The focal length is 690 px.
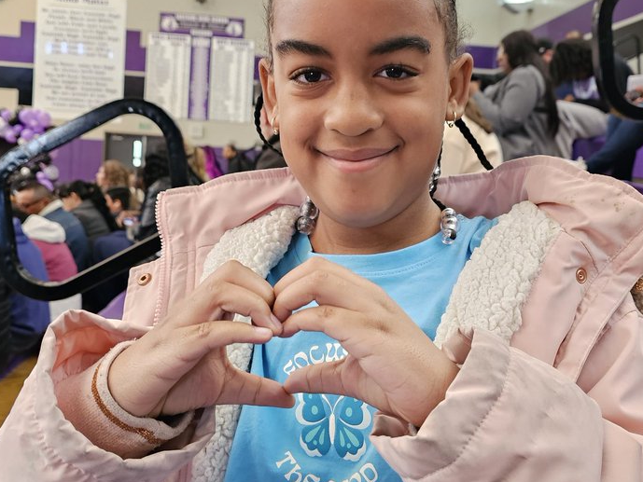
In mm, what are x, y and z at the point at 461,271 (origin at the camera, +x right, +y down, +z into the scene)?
(183, 40, 898)

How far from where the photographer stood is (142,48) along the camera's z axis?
861 cm

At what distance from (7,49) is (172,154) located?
7176mm

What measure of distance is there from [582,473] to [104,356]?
1.57ft

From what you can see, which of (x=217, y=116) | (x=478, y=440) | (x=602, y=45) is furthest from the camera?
(x=217, y=116)

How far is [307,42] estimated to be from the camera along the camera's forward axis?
2.69ft

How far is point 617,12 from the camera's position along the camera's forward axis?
718cm

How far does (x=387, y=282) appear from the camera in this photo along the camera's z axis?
937 mm

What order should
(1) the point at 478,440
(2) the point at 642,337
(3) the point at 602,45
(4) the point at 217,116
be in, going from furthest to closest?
(4) the point at 217,116 → (3) the point at 602,45 → (2) the point at 642,337 → (1) the point at 478,440

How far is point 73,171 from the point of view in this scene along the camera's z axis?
28.2ft

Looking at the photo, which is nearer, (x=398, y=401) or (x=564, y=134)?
(x=398, y=401)

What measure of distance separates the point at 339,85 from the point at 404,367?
365 mm

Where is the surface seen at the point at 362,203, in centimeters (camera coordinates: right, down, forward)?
(5, -5, 86)

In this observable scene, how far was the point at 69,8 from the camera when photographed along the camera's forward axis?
302 inches

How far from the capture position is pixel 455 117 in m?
0.98

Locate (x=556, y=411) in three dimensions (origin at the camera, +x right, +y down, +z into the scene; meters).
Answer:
(0.21, 0.15, 0.62)

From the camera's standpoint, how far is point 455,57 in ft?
3.14

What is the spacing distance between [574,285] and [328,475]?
37cm

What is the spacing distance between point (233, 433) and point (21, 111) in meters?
5.75

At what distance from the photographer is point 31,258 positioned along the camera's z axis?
3.63 meters

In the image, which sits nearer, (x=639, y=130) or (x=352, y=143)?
(x=352, y=143)

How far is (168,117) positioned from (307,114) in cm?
140

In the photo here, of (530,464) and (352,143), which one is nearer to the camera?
(530,464)
